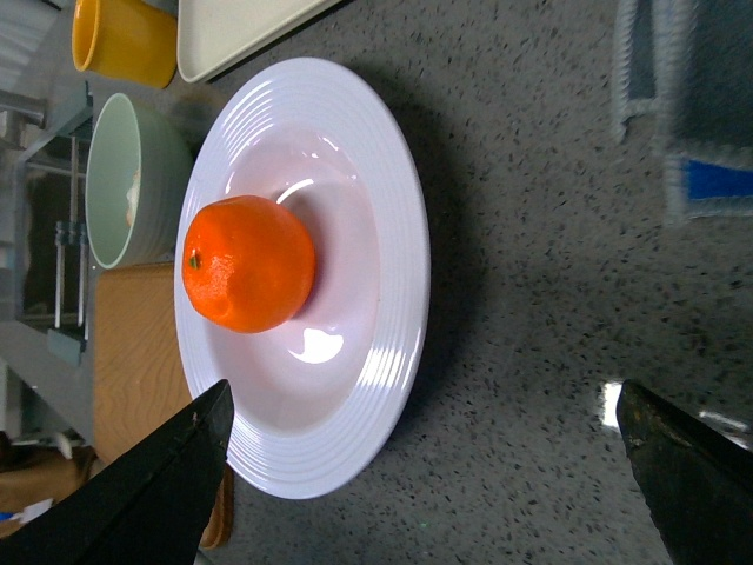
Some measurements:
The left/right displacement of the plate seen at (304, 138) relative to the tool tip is 47 millimetres to the left.
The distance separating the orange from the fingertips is 150 millimetres.
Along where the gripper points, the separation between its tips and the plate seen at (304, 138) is 177 millimetres.
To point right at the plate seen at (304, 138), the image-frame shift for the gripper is up.
